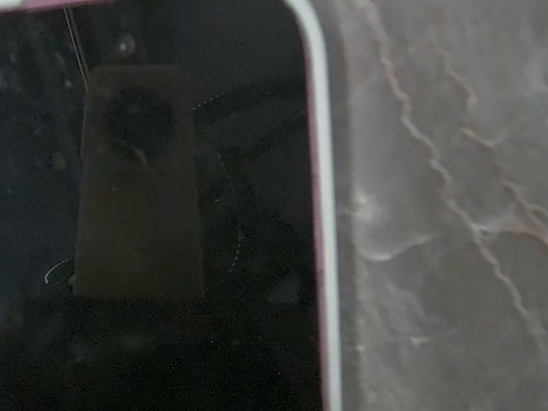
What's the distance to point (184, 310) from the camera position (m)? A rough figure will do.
0.09m
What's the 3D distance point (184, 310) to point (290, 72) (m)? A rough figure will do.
0.04m
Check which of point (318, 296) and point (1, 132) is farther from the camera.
point (318, 296)
